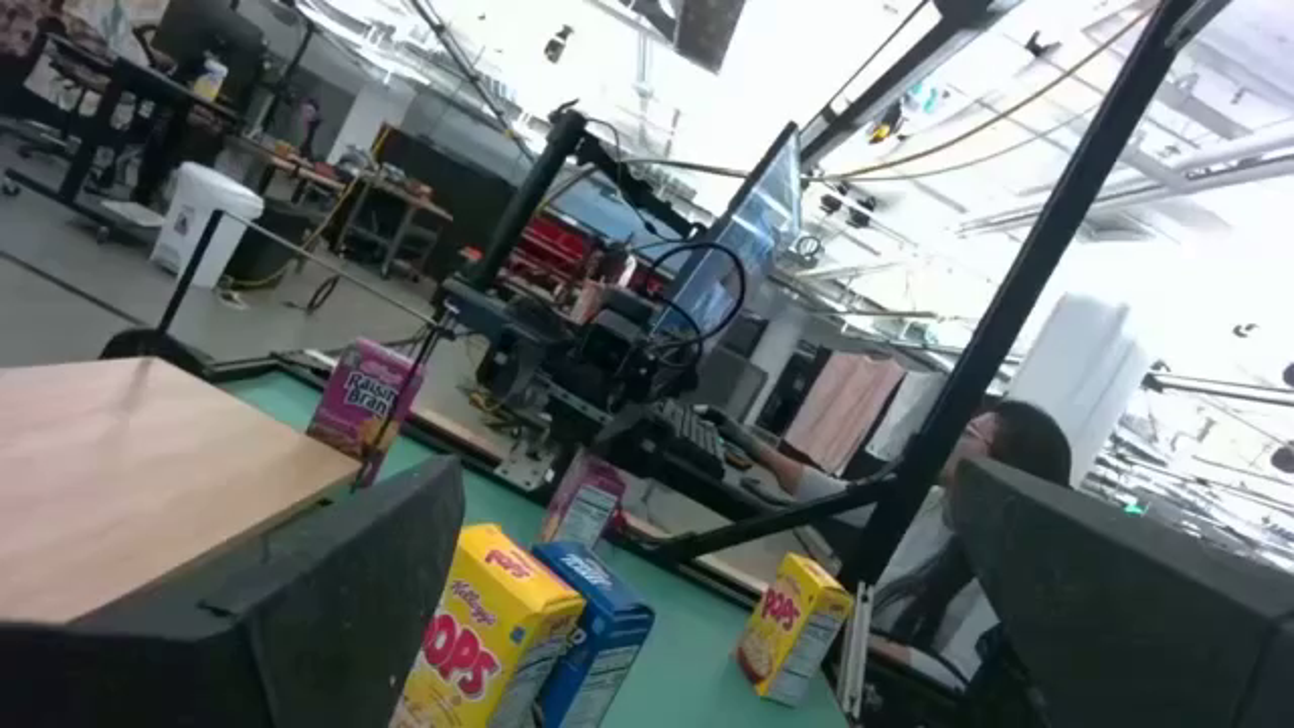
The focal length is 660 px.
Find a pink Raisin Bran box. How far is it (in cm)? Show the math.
Pixel: (371, 371)
Edge pixels: (342, 449), (391, 350)
Apparent size = √((391 - 342)² + (449 - 350)²) = 110 px
Physical size ≈ 9.2 cm
Distance = focal length · physical size / apparent size = 660 · 9.2 / 110 = 55.2 cm
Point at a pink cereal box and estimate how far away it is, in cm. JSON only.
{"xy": [591, 488], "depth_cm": 57.3}
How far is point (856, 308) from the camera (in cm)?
449.5
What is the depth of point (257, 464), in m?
0.454
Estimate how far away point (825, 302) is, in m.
4.517
